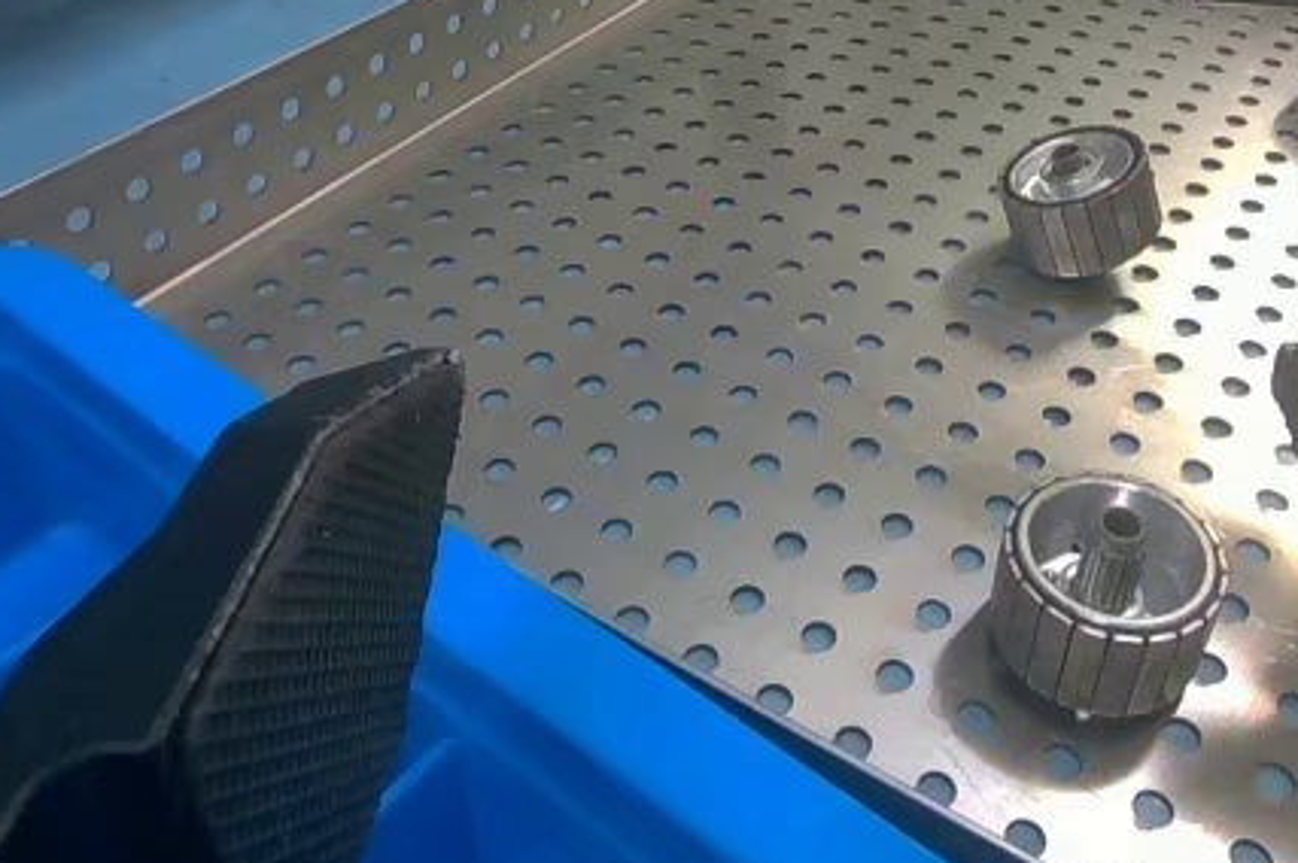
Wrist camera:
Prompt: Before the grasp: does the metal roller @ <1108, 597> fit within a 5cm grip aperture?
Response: yes

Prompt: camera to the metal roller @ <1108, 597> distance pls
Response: 19.2cm

